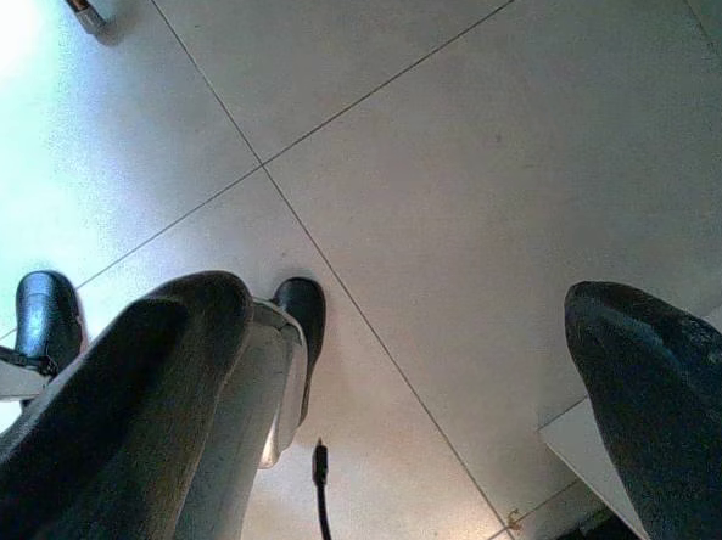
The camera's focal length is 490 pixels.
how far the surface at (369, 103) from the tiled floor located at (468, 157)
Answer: 5.5 inches.
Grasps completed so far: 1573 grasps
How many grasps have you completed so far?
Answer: I have completed 1573 grasps so far.
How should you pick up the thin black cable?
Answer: Grip it gently by the thicker plug body near its end, without bending the metal tip.
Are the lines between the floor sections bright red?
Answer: No, they're dark.
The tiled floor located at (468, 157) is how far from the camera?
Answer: 24.1 inches.
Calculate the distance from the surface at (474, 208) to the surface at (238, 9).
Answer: 15.0 inches.
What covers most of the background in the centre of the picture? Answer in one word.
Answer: Floor
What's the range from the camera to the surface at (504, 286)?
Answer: 24.7 inches.
